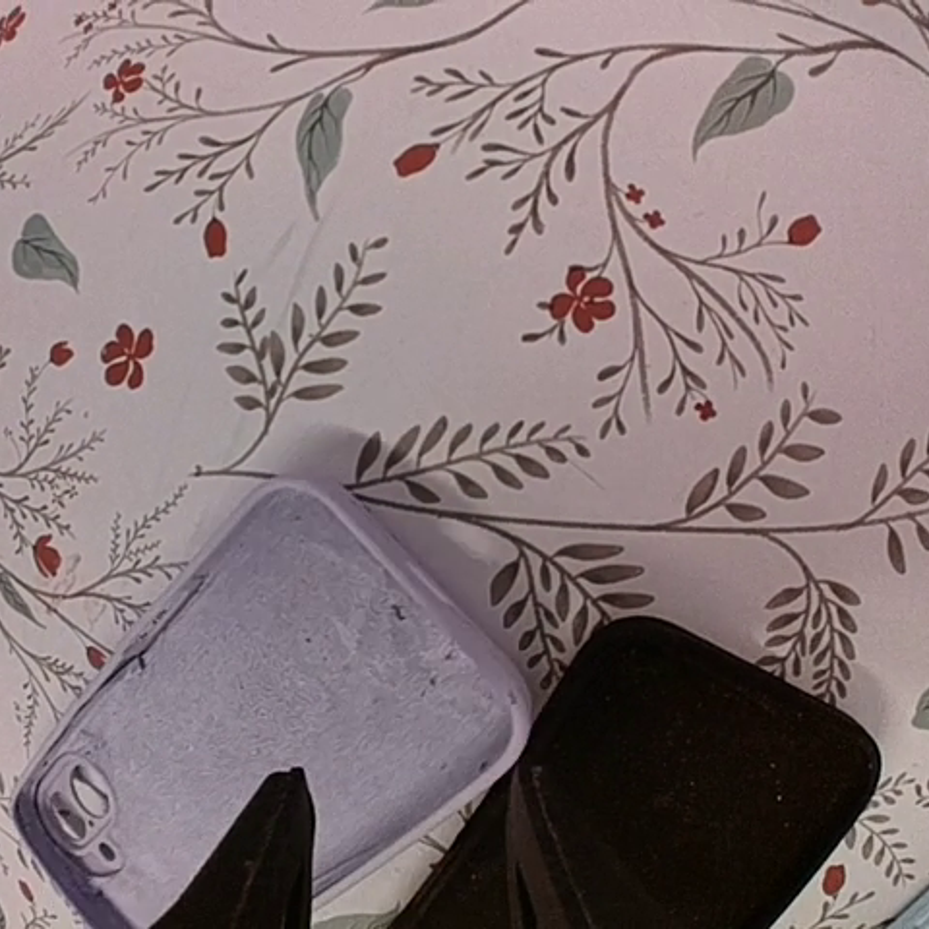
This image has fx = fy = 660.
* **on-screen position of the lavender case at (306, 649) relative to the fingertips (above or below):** Above
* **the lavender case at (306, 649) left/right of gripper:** Left
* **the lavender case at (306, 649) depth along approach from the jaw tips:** 44 mm
